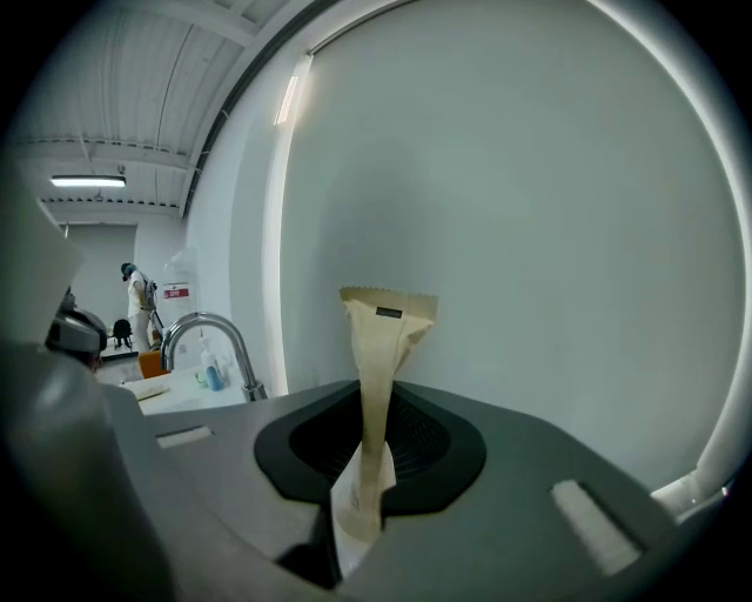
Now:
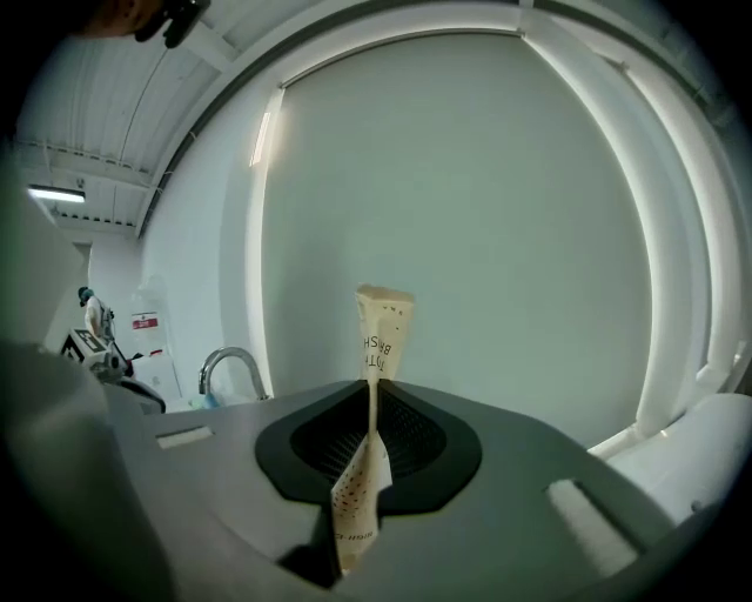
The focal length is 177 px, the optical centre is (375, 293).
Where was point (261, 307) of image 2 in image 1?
[277, 276]
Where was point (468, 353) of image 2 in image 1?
[535, 358]
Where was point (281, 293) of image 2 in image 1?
[297, 259]
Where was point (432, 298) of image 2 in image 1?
[493, 269]
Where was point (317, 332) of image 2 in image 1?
[332, 307]
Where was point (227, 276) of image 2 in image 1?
[239, 240]
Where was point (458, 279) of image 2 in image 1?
[533, 243]
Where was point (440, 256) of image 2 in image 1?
[505, 208]
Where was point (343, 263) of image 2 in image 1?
[368, 219]
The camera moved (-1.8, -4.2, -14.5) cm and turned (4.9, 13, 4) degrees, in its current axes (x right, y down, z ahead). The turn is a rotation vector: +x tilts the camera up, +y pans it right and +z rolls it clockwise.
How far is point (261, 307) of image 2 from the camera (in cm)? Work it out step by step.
Match in image 1: (277, 276)
Lens distortion: too large to triangulate
Depth by eye ~ 64.0 cm
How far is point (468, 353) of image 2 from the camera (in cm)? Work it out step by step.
Match in image 1: (535, 358)
Lens distortion: too large to triangulate
Depth by eye ~ 43.8 cm
